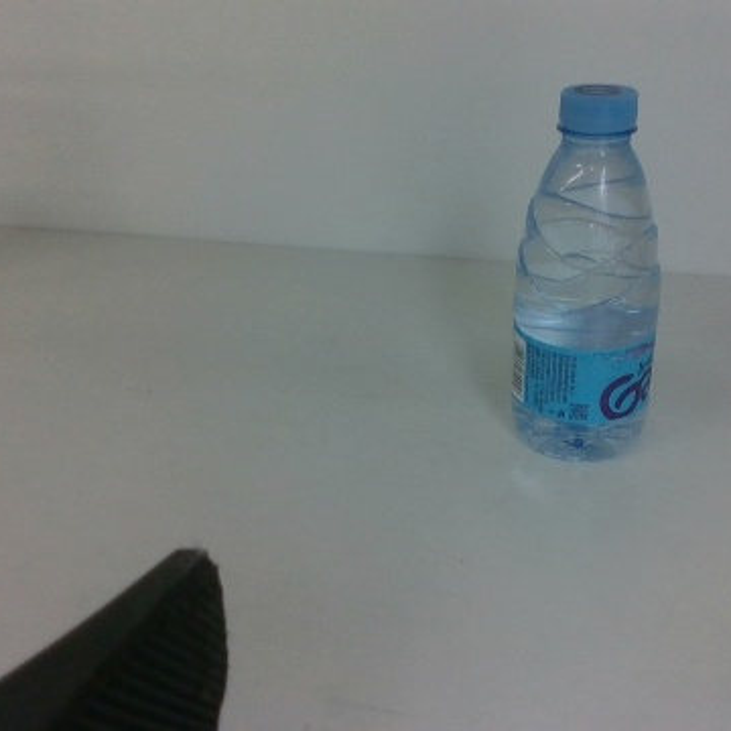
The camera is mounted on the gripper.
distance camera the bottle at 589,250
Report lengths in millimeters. 378 mm
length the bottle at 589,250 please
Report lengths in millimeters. 166 mm
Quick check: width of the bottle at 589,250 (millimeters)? 61 mm
